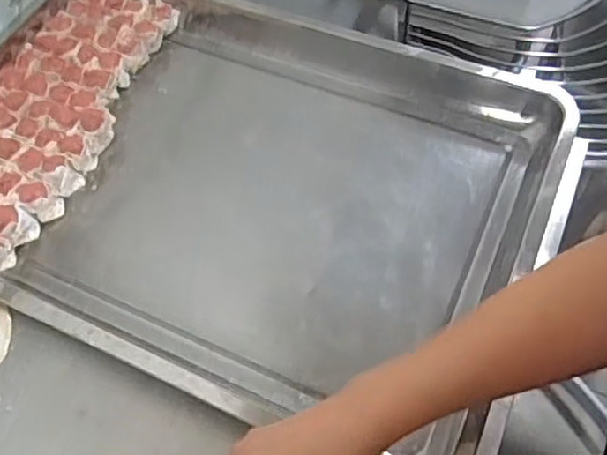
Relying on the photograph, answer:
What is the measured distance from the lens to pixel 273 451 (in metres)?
0.398

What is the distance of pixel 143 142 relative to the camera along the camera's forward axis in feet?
2.142

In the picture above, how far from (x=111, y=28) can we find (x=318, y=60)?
23.1 centimetres

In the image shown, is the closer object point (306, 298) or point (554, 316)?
point (554, 316)

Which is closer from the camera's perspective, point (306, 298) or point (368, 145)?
point (306, 298)

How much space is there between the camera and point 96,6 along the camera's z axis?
71.5cm

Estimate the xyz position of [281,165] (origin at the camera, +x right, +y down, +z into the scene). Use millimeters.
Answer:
(-21, -62, 633)

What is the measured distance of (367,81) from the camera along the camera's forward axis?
659 mm

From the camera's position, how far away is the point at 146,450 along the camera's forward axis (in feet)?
1.641

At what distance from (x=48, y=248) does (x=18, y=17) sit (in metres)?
0.302

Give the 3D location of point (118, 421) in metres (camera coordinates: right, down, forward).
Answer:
(-0.141, 0.148, 0.510)

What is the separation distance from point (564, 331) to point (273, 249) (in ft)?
0.927

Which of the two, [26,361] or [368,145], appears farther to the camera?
[368,145]

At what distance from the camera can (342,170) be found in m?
0.627

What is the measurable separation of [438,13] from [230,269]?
0.430 meters

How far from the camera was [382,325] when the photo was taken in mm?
540

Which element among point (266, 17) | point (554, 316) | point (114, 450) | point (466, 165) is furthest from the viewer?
point (266, 17)

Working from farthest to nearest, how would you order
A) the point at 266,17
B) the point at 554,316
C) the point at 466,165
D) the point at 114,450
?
the point at 266,17
the point at 466,165
the point at 114,450
the point at 554,316

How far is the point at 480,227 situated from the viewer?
0.575 m

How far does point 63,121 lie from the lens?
25.13 inches

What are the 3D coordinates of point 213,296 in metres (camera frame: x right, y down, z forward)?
(-0.077, 0.059, 0.561)

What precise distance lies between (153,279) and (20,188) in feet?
0.513

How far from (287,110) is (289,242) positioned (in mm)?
156
